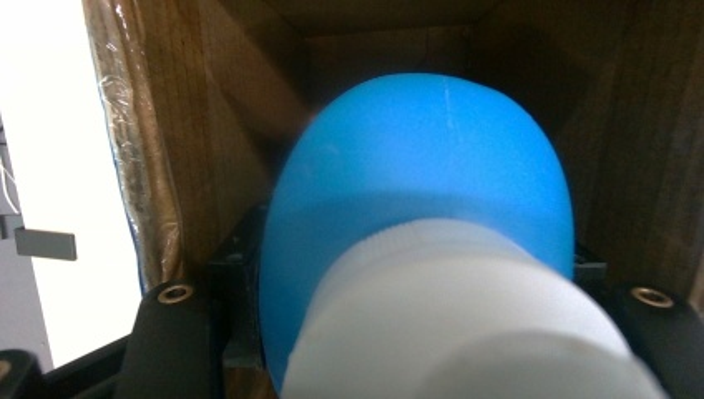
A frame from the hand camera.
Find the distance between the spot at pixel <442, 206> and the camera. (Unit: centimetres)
7.7
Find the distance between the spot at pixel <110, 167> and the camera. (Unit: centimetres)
25.1
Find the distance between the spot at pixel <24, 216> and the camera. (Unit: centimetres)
26.5
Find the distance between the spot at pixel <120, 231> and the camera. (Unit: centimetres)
26.3
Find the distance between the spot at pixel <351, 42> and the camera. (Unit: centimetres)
21.4
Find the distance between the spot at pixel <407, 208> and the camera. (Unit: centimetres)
7.7
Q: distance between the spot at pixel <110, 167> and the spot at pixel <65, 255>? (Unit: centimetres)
8.2
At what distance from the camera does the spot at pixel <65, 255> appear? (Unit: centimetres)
27.0
